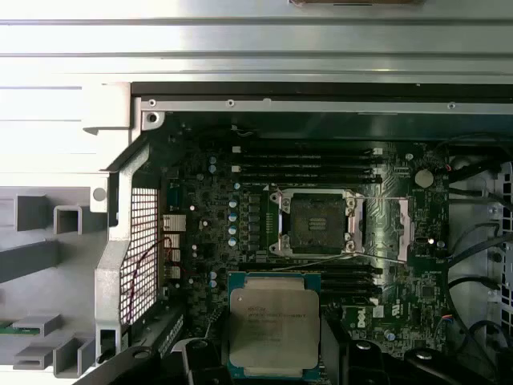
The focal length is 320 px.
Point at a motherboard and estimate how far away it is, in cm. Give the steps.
Pixel: (353, 212)
Edge pixels: (166, 241), (447, 251)
Size in pixels = sqrt((447 - 166)^2 + (251 - 241)^2) = 281 px
Actual size: about 29.9 cm
Depth = focal length * actual size / size in pixels = 320 * 29.9 / 281 = 34.0 cm
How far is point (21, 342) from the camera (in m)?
0.369
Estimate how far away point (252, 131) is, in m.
0.329
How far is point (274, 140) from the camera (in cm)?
34.7
